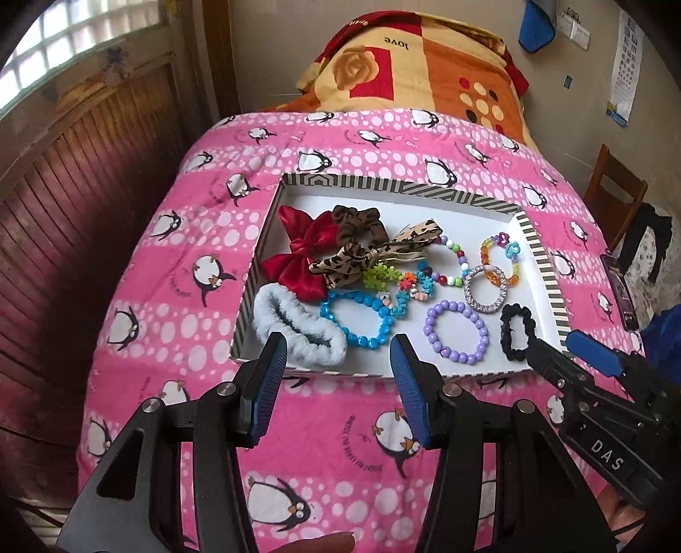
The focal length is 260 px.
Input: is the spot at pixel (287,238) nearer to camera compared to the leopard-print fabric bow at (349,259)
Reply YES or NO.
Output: NO
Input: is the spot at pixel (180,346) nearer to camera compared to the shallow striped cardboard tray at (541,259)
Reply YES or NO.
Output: YES
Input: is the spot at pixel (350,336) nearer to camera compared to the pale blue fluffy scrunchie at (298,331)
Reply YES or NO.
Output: NO
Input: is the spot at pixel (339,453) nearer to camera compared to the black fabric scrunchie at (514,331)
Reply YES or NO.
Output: YES
